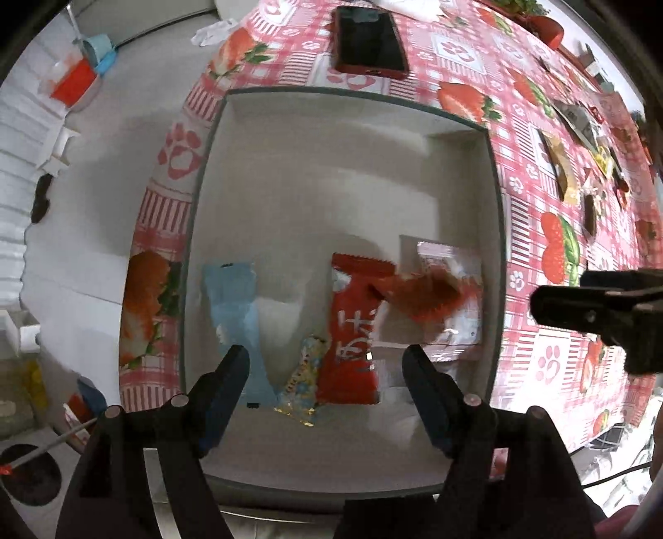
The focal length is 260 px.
Pixel (540, 255) sits 185 mm from the camera.
Pixel (291, 358) appears at a camera distance of 169 mm.
The distance of pixel (218, 477) from pixel (376, 109) is about 311 mm.
Between pixel (376, 109) and pixel (485, 98), the one that comes first in depth is pixel (376, 109).
